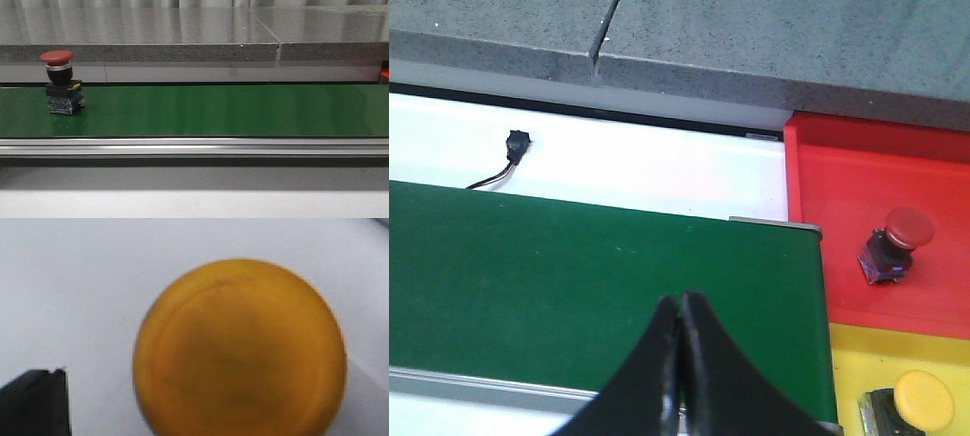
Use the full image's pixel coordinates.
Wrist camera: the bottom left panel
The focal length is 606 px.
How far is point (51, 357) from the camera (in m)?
0.183
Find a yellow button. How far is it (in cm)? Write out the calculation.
Pixel: (240, 364)
Edge pixels: (133, 367), (346, 367)
Apparent span = 346 − 133 = 213 px
Real span ≈ 3.8 cm
Depth = focal length × real span ÷ apparent span = 606 × 3.8 ÷ 213 = 10.8 cm
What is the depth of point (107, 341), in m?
0.183
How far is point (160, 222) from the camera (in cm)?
18.7
